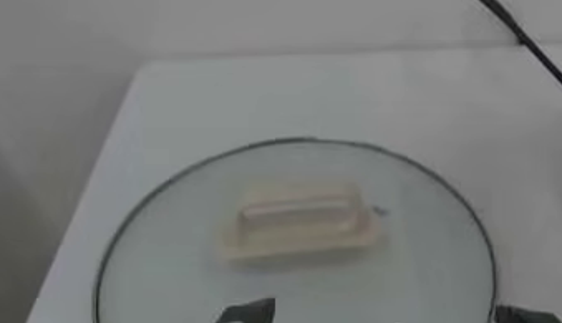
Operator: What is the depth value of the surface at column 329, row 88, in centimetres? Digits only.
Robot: 57.0
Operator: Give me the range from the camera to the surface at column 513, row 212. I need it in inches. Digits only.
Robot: 16.0
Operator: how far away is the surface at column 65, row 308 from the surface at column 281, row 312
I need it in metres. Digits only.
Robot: 0.146
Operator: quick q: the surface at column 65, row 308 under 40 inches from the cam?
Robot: Yes.
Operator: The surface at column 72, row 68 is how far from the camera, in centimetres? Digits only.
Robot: 65.2
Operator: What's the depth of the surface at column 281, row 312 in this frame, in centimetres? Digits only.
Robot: 35.2
